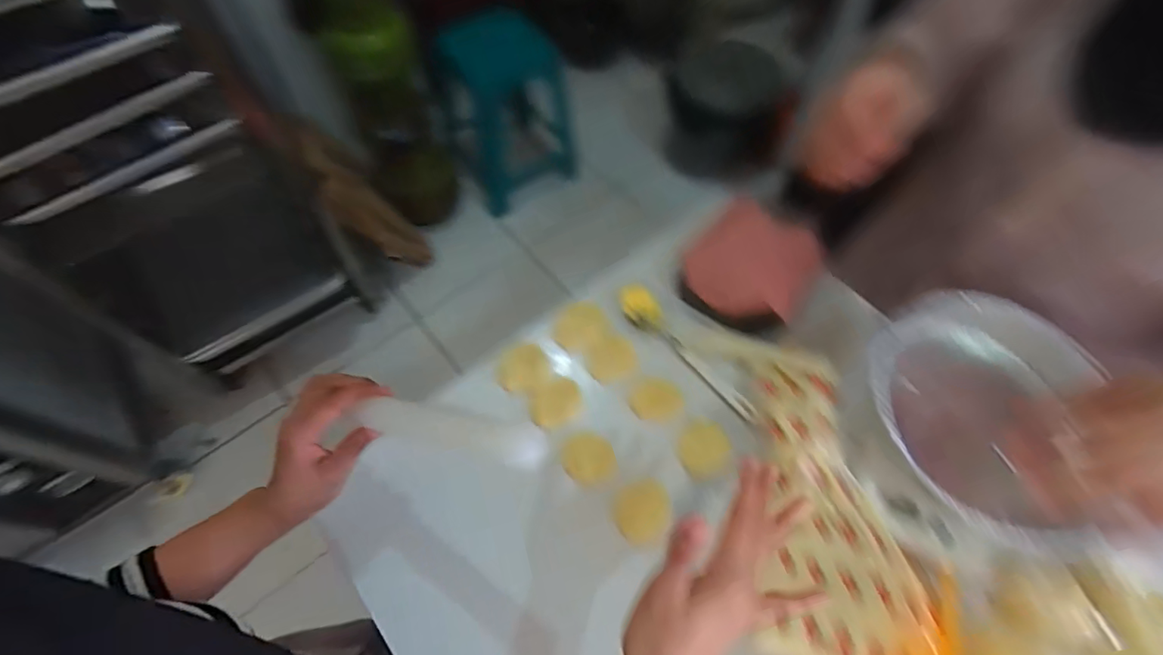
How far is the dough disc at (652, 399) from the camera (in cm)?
51.9
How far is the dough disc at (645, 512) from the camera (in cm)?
48.3
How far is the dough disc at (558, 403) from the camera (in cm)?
53.7
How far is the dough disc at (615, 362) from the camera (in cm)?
54.7
